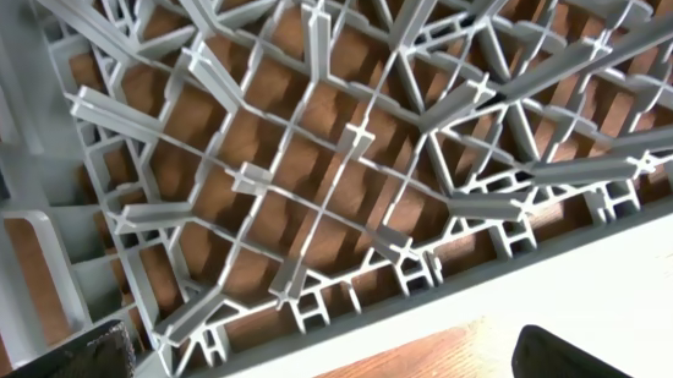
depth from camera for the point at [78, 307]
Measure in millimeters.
190 mm.
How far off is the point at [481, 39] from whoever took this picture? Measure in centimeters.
25.3 cm.
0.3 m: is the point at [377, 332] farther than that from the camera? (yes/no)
No.
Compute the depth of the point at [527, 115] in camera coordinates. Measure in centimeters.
26.1 cm.
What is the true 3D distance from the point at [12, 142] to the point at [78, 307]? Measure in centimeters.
8.7 cm.
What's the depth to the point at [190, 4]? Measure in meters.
0.212 m.
